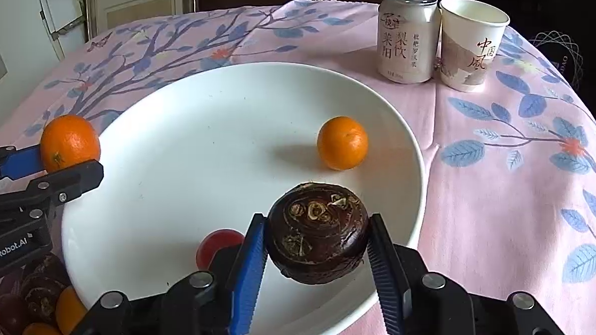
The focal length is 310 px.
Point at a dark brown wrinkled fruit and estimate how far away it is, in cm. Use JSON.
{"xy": [315, 238], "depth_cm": 10.6}
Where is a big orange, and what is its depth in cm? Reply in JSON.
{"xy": [70, 140], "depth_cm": 13.9}
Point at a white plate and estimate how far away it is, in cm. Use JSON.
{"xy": [209, 149], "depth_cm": 24.3}
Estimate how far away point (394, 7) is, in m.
0.266
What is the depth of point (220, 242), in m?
0.151
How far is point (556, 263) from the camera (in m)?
0.143
